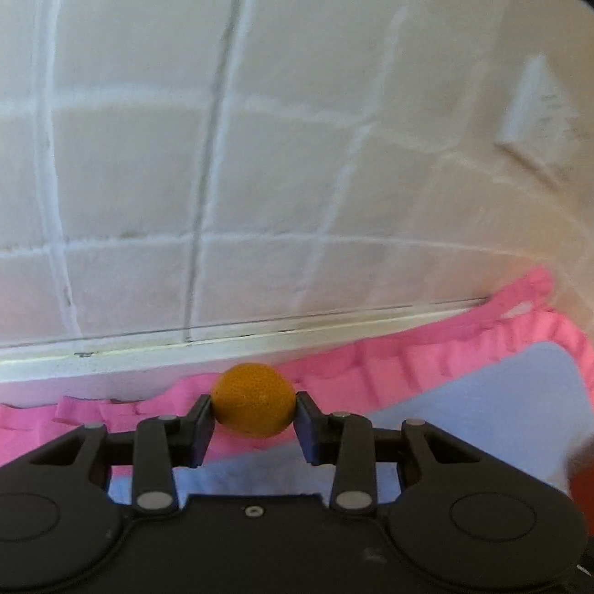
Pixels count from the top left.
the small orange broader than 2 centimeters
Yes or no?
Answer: Yes
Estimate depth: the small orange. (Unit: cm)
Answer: 13.5 centimeters
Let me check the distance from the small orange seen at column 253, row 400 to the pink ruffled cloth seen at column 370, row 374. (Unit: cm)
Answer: 16.2 centimeters
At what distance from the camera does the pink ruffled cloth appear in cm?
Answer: 26.5 centimeters
